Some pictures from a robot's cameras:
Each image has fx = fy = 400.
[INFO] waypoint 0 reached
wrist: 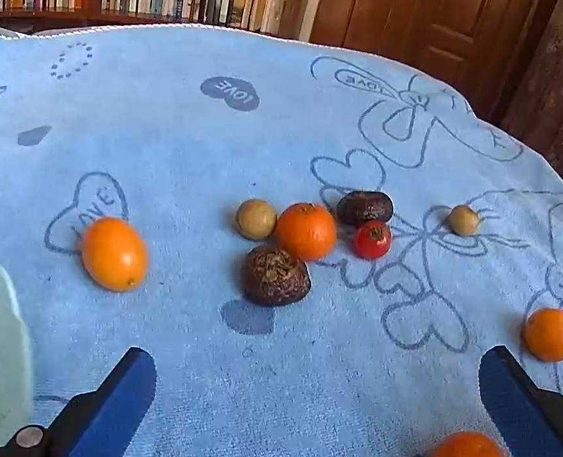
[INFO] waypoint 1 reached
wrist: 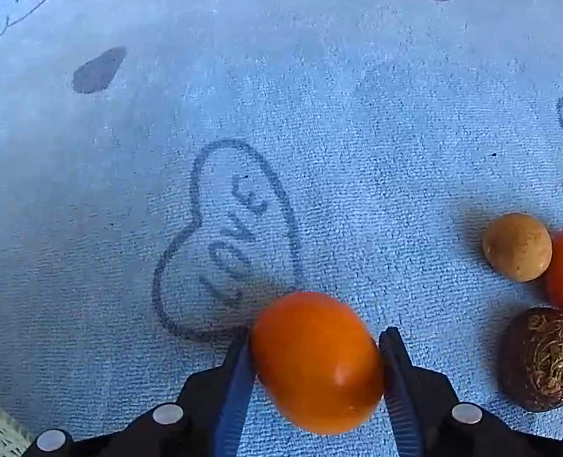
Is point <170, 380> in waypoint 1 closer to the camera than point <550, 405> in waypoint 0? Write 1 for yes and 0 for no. 0
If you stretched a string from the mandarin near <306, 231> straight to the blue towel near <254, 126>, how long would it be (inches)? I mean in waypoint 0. 6.5
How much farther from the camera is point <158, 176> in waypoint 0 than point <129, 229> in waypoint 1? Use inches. 5.5
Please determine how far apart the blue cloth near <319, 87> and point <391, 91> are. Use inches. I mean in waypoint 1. 1.4
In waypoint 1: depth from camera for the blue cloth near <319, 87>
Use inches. 7.1
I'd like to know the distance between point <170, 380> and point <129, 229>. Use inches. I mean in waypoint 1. 2.4
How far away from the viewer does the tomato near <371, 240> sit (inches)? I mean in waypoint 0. 10.3
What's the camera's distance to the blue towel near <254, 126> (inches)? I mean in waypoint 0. 14.7
